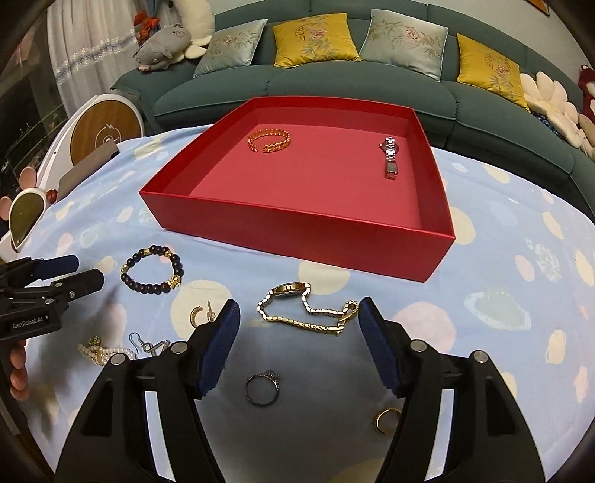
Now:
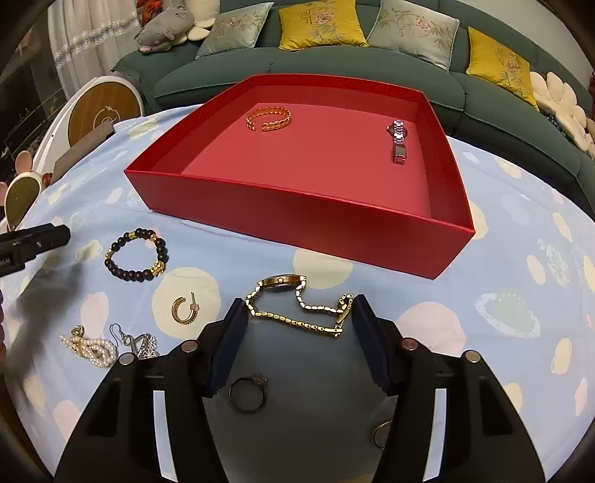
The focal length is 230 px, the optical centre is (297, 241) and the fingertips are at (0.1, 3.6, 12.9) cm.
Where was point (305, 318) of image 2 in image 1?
[311, 320]
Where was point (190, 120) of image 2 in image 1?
[196, 143]
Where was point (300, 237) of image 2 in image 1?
[303, 250]
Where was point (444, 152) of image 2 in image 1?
[431, 167]
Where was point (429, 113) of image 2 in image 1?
[417, 128]
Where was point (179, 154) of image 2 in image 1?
[187, 176]
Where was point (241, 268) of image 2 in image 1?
[252, 279]
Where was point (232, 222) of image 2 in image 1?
[240, 238]
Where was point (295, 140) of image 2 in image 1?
[295, 161]
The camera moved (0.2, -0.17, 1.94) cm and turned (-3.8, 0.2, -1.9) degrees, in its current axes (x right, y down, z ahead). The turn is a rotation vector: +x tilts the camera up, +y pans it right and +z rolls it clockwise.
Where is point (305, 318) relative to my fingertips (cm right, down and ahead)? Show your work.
Same point in image 1: (311, 320)
Lens distortion: small
With the camera's turn undone = (311, 320) rotated by (3.8, -0.2, 1.9) degrees = (308, 304)
Shift in y = 304 − 318 = -14 px
Pixels from centre = 304 − 241 = 63 px
Depth = (focal length × move down − pixels from centre × move ahead) ÷ shift = (230 × (-0.17) − 63 × 1.94) ÷ (-14) = (-39.1 − 122.22) ÷ (-14) = -161.32 ÷ (-14) = 11.5 cm
Right of the camera = (x − centre x) × depth ÷ focal length = (305 − 297) × 11.5 ÷ 230 = 0.4 cm
Down from the camera = (y − centre y) × depth ÷ focal length = (318 − 241) × 11.5 ÷ 230 = 3.9 cm
From the fingertips = (right, down, depth) − fingertips = (0.4, 3.9, 11.5) − (0.1, 3.6, 12.9) = (0.3, 0.3, -1.4) cm
Between the fingers? yes
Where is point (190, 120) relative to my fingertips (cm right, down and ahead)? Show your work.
Same point in image 1: (196, 143)
Lens distortion: too large to triangulate
Estimated depth ≈ 19.2 cm
Right of the camera ≈ -11.0 cm
Down from the camera ≈ -12.4 cm
From the fingertips = (right, down, depth) − fingertips = (-11.0, -12.4, 19.2) − (0.1, 3.6, 12.9) = (-11.1, -16.0, 6.3) cm
Between the fingers? no
